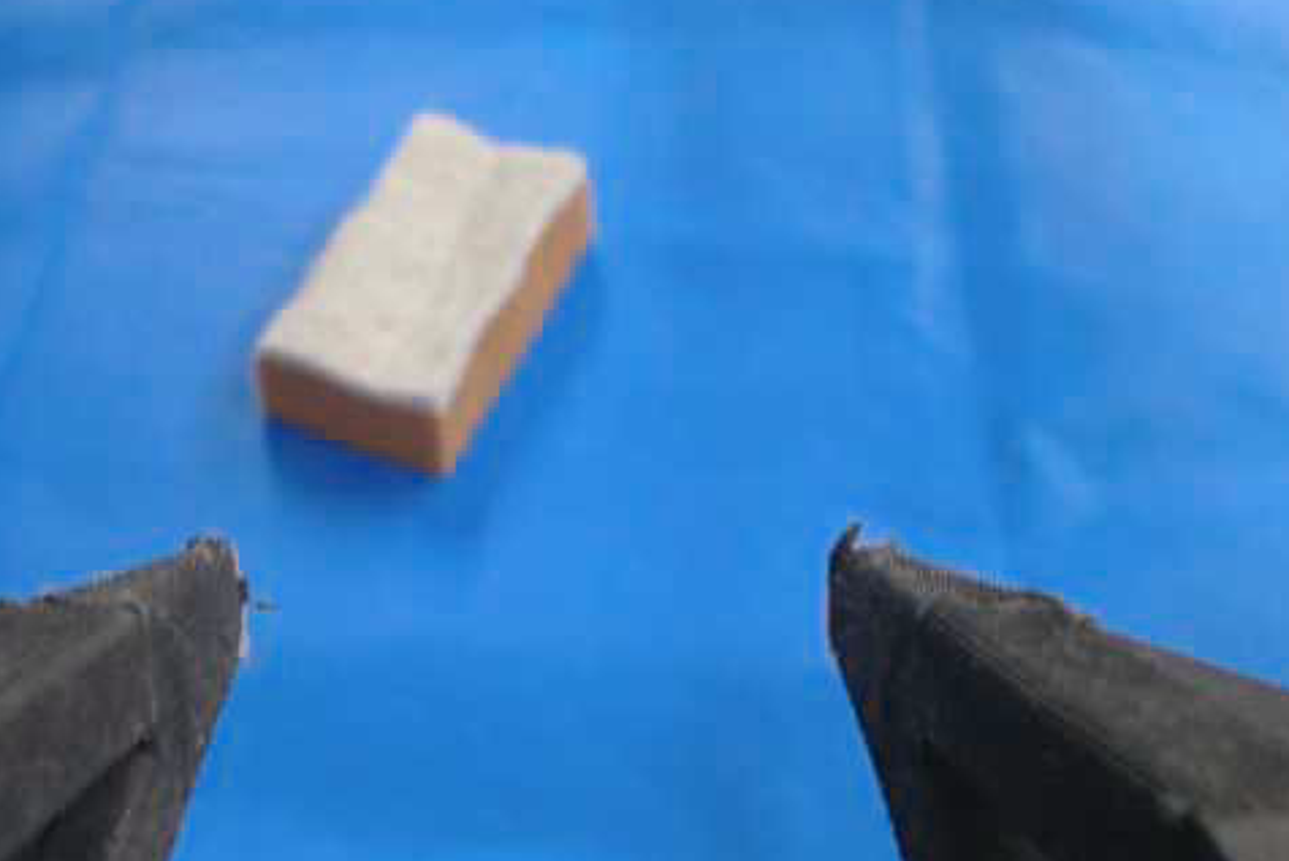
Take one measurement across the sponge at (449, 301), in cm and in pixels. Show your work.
Actual size ≈ 6.1 cm
Opposite edges: (335, 231), (527, 350)
Apparent size = sqrt((527 - 335)^2 + (350 - 231)^2) = 226 px
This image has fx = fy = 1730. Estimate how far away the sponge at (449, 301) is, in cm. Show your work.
Distance from the camera = focal length * actual size / apparent size = 1730 * 6.1 / 226 = 46.7 cm
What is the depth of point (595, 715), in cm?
40.0
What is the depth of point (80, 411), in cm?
46.7
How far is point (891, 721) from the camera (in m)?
0.15
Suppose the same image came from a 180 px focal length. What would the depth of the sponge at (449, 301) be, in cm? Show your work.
Distance from the camera = focal length * actual size / apparent size = 180 * 6.1 / 226 = 4.9 cm
